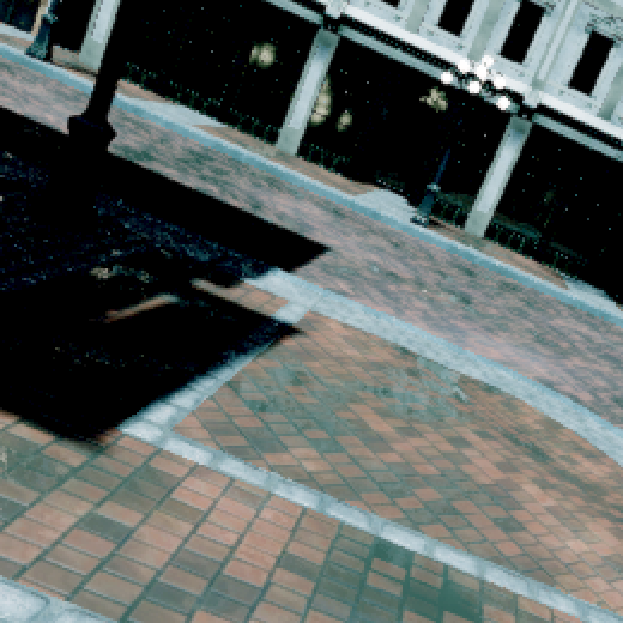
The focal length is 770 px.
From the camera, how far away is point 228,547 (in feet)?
10.8

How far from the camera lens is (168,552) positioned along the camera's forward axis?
10.4 feet

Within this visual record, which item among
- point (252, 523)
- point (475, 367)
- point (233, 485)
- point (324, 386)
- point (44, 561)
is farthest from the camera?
point (475, 367)

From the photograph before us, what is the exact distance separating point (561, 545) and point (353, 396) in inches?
69.9

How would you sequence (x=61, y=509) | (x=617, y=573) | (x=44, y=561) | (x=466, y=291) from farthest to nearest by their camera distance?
(x=466, y=291) > (x=617, y=573) > (x=61, y=509) > (x=44, y=561)

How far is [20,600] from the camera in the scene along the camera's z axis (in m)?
2.67

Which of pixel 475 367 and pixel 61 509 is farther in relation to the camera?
pixel 475 367

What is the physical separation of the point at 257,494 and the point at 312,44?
1662 cm

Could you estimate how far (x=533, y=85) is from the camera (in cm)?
1754

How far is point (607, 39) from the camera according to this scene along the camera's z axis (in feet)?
56.2

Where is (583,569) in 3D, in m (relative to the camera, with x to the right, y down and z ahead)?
(1.53, 1.46, 4.08)

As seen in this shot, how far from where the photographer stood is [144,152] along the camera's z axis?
40.6 feet

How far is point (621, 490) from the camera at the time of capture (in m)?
5.80

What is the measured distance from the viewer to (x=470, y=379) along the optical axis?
23.5 feet

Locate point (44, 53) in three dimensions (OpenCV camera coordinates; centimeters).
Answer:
(-508, -511, 1685)

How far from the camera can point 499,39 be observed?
697 inches

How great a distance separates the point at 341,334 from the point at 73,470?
3.46 meters

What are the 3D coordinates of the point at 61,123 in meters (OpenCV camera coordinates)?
(-3.39, -2.65, 11.94)

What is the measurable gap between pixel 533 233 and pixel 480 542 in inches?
608

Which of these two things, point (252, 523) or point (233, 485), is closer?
point (252, 523)

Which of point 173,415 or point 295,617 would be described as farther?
point 173,415

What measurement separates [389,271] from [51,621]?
28.0 ft

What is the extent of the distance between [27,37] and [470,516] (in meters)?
19.5
